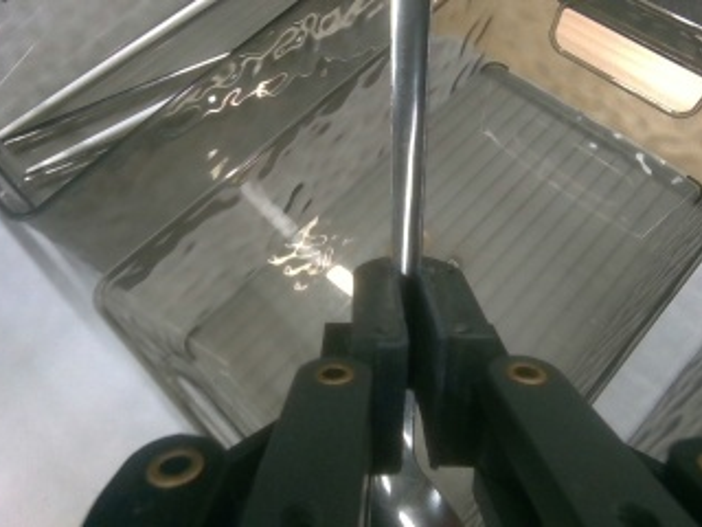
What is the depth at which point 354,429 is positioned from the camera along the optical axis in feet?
0.193

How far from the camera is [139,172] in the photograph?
8.59 inches

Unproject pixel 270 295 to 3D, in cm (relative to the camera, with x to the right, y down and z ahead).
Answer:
(-4.2, 1.7, 25.0)

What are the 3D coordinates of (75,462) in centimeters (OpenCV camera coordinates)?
(-13.0, 9.4, 22.5)

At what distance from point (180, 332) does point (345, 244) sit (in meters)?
0.095

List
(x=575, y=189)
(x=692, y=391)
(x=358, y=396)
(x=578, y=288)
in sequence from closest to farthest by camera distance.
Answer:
(x=358, y=396) < (x=692, y=391) < (x=578, y=288) < (x=575, y=189)

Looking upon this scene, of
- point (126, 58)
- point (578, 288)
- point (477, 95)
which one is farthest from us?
point (126, 58)

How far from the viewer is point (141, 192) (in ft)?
0.747

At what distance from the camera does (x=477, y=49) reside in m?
0.280

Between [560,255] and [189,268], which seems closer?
[189,268]

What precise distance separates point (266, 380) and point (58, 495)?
10.7 cm

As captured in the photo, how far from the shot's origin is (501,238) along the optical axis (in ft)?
0.831

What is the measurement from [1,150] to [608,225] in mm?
362

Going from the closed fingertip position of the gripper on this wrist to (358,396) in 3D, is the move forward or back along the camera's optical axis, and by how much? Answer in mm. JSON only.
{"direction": "back", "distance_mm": 47}

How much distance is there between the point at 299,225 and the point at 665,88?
0.200 meters

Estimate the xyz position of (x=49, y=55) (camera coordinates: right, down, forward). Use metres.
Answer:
(-0.191, -0.132, 0.304)

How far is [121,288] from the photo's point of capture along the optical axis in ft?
0.597

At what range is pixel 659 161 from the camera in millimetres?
263

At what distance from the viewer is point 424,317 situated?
0.280 feet

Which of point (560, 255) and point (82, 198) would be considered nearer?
point (82, 198)

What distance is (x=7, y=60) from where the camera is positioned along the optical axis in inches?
11.33

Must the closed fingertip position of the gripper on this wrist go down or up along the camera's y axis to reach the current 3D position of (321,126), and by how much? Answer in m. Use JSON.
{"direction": "up", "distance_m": 0.070}

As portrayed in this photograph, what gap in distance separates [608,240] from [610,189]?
3.2cm

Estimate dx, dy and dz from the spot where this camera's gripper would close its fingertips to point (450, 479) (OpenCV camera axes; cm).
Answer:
(3.2, 8.4, 9.0)

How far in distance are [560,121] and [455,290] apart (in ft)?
0.776

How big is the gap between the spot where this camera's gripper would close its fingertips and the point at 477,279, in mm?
143

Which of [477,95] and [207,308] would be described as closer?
[207,308]
